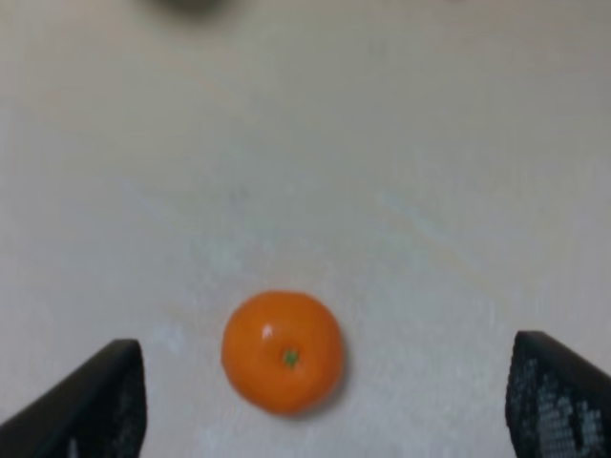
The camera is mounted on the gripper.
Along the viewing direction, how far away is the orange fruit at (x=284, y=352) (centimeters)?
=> approximately 33.6 cm
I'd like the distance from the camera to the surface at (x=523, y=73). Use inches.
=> approximately 16.4 in
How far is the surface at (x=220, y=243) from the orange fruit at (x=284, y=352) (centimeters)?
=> approximately 8.7 cm
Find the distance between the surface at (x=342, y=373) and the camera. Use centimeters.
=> approximately 39.4 cm
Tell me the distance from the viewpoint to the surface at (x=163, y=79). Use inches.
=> approximately 14.7 in
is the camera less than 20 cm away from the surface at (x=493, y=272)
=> no
